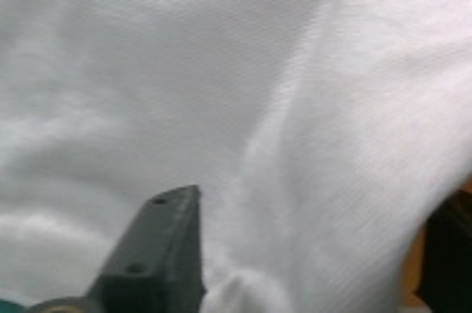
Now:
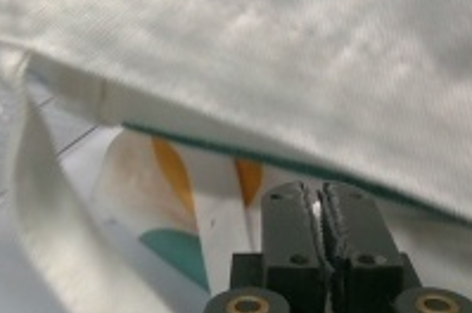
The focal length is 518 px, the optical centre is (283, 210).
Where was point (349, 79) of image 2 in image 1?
out of view
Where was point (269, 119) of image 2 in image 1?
out of view
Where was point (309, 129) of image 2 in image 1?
out of view
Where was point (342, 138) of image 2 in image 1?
out of view
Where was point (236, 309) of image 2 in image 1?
on the gripper
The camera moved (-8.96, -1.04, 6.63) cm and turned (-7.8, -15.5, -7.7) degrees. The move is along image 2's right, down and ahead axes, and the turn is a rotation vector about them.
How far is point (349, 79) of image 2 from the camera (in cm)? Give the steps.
In image 1: out of view, so can't triangulate
Estimated depth ≈ 11.7 cm
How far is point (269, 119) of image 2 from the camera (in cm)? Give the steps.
In image 1: out of view, so can't triangulate
Estimated depth ≈ 12.7 cm
